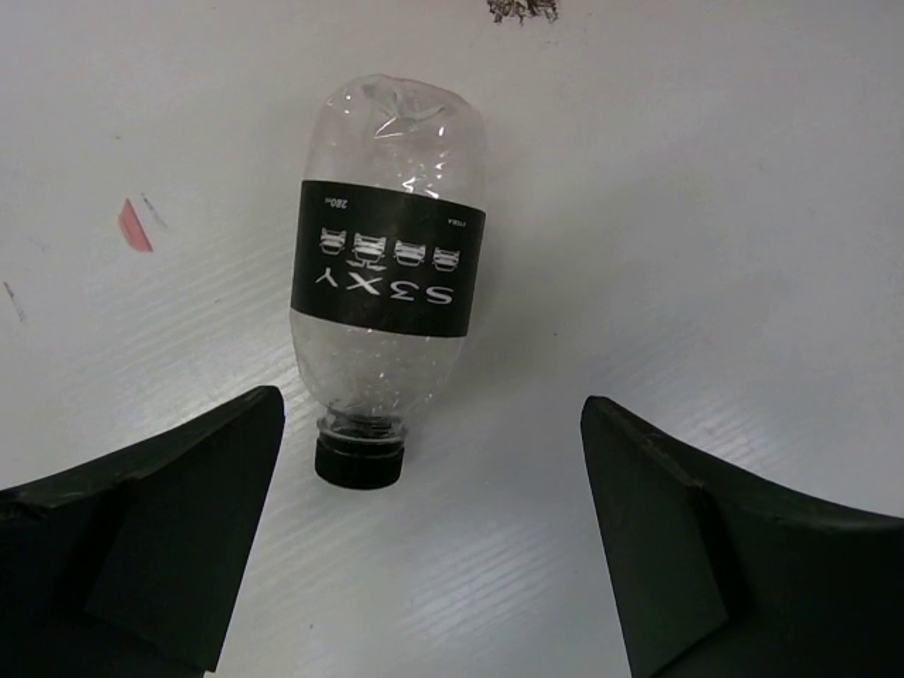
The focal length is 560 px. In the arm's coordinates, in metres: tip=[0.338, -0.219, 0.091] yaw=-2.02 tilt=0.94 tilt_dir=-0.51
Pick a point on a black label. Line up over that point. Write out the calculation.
Black label: pixel (384, 257)
Going straight down, the gripper lands at: (424, 398)
Offset right in the picture ≈ -0.013 m
Offset up in the picture ≈ 0.043 m
Picture right, in the arm's axes = (cos(yaw), sin(yaw)) = (cos(-2.02), sin(-2.02)) = (-0.434, -0.901)
Picture up, in the arm's axes = (-sin(yaw), cos(yaw)) = (0.901, -0.434)
Move = offset right * picture right + offset up * picture up = -0.013 * (-0.434, -0.901) + 0.043 * (0.901, -0.434) = (0.044, -0.007) m
Goal = tip + move = (0.338, -0.219) + (0.044, -0.007) = (0.382, -0.226) m
Distance to move = sqrt(0.044^2 + (-0.007)^2) = 0.045 m
Lined up before the move (within 0.02 m)? 0.045 >= 0.02, so no
